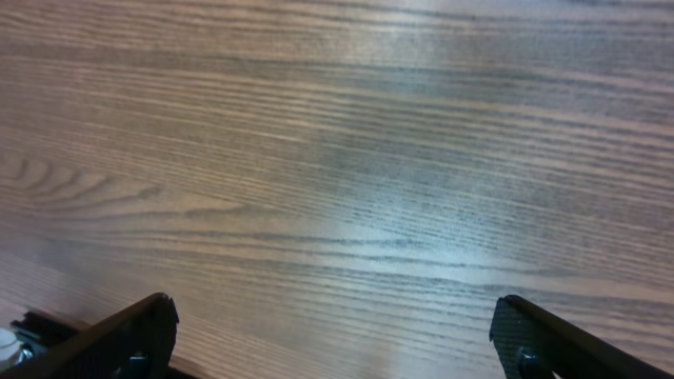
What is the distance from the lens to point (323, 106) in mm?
178

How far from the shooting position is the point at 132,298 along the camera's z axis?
0.315 meters

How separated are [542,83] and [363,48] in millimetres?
79

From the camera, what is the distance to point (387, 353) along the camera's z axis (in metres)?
0.231

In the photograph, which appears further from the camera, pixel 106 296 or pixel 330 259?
pixel 106 296

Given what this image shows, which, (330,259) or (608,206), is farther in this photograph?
(330,259)

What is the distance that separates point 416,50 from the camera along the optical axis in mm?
153

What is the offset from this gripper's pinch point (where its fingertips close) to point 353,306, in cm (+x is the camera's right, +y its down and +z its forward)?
(1.3, 4.4, 13.1)

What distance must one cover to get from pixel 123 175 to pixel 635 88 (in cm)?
30.0

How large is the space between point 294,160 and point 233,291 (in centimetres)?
12.6

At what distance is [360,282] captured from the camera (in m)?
0.215

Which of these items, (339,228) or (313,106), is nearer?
(313,106)

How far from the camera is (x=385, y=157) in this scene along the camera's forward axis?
0.581ft

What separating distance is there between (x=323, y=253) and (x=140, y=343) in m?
0.143

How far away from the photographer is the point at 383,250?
7.87 inches

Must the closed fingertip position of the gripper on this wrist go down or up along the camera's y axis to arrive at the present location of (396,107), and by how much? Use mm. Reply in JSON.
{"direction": "up", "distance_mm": 74}

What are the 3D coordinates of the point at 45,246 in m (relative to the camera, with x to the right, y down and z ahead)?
(-0.283, 0.058, 0.332)

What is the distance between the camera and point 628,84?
0.434 ft

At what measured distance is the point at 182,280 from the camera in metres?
0.277

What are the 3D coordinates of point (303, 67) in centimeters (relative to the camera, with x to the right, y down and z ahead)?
(-1.5, -6.1, 17.3)

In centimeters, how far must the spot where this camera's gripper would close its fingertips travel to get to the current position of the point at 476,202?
10.8

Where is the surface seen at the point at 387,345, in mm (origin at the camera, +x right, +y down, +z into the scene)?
(36, 106, 229)

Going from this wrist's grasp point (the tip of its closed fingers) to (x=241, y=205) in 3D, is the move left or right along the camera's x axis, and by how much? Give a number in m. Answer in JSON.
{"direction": "left", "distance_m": 0.060}

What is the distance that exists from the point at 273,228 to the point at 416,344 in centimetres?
11.9

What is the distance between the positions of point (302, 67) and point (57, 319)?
1.397 feet

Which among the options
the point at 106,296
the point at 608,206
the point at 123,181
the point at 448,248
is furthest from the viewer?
the point at 106,296

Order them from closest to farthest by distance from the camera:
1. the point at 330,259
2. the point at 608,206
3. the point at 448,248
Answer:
the point at 608,206 → the point at 448,248 → the point at 330,259
